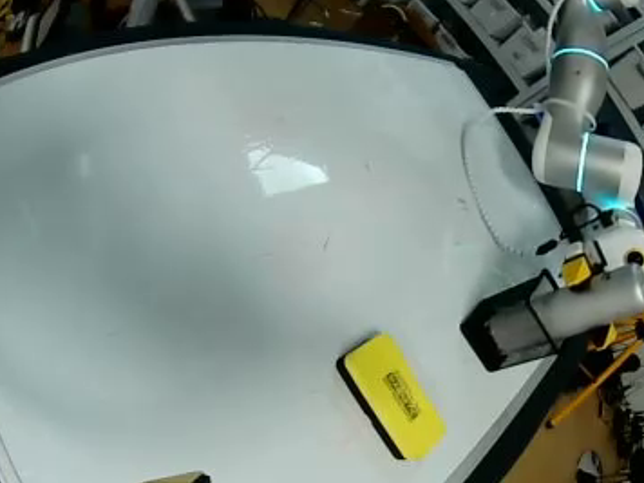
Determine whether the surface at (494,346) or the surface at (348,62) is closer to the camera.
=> surface at (494,346)
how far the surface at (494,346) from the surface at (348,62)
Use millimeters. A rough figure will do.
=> 448
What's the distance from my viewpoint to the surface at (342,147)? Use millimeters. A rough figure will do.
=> 442
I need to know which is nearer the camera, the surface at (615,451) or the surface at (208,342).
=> surface at (208,342)
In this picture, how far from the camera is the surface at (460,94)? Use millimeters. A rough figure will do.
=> 676
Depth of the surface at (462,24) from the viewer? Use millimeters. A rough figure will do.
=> 1945
